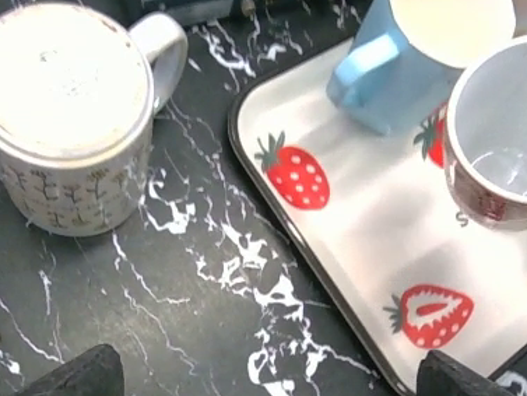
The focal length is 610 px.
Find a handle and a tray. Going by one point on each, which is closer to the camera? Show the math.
Handle: at (376, 53), depth ≈ 34.2 cm
Tray: at (442, 284), depth ≈ 43.6 cm
Comparison: 34.2 < 43.6
Closer to the camera: handle
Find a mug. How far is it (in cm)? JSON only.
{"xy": [71, 77], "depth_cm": 28.4}
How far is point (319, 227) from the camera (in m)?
0.421
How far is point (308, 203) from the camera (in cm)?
42.3
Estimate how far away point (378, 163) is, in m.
0.445
